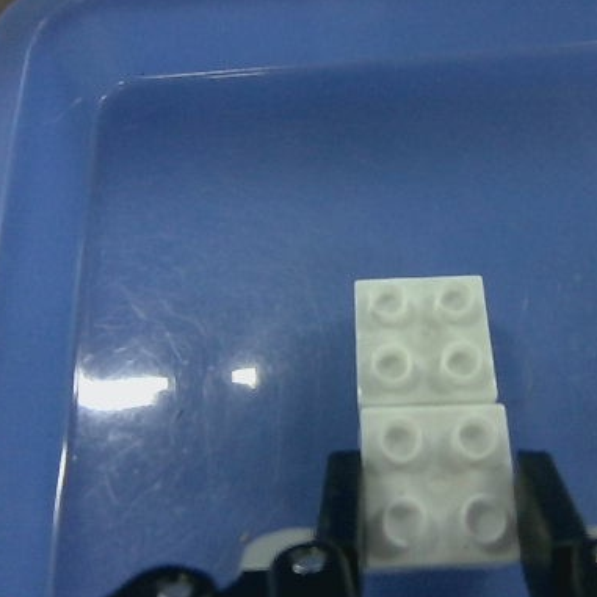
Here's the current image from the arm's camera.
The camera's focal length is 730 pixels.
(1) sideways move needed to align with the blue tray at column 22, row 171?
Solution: 109 mm to the left
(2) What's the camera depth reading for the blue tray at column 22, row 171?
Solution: approximately 194 mm
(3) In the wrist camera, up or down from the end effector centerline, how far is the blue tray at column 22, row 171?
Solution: 70 mm up
